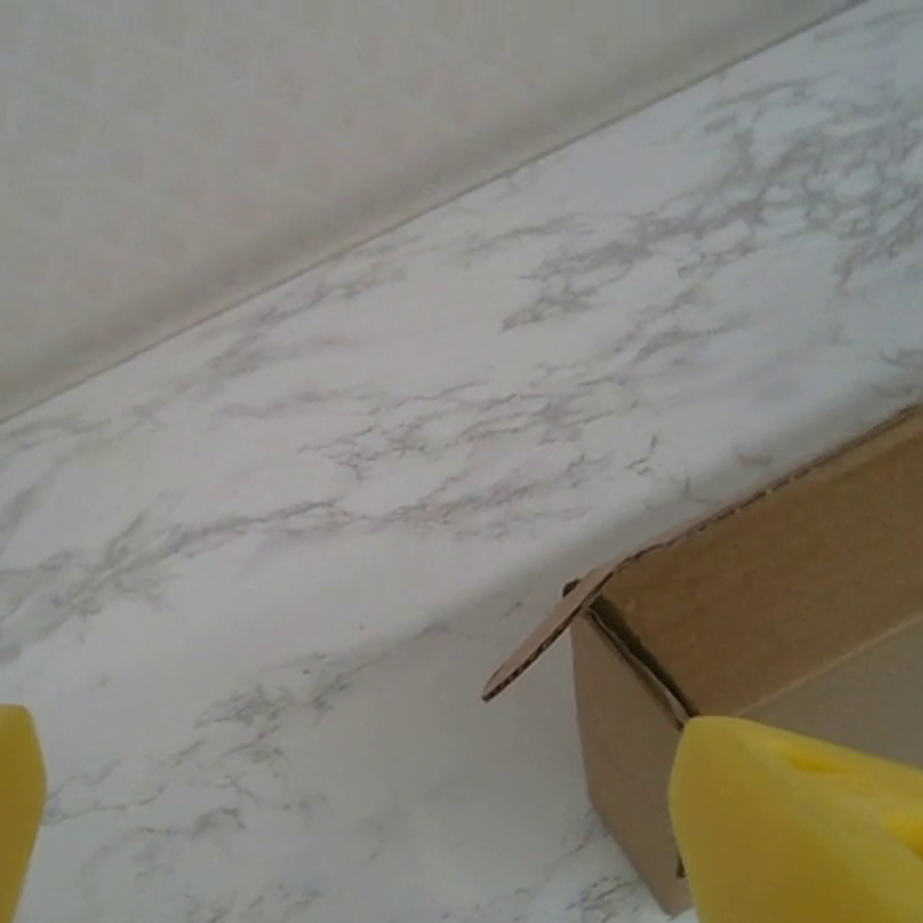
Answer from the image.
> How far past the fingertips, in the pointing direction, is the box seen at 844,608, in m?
Around 0.083 m forward.
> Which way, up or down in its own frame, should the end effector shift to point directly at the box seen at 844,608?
Shift down.
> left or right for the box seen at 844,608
Right, as far as I can tell.
